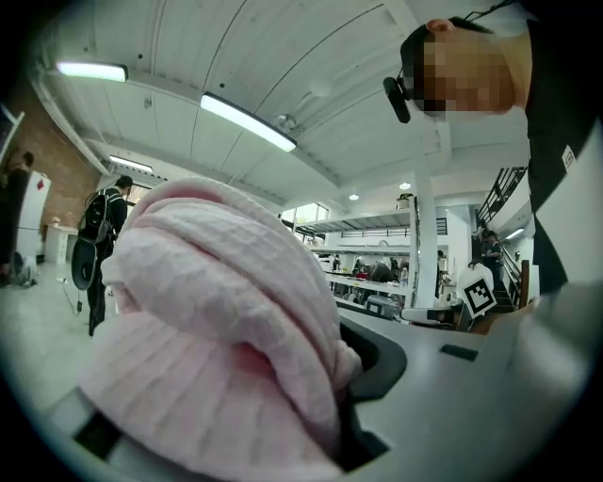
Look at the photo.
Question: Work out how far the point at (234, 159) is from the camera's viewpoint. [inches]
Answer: 108.2 inches

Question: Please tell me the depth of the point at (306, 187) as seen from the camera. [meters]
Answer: 3.685 meters

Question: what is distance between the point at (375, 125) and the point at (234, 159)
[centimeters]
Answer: 280.9 centimeters

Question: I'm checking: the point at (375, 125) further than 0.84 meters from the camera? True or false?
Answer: True

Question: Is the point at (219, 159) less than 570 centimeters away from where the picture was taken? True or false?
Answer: True

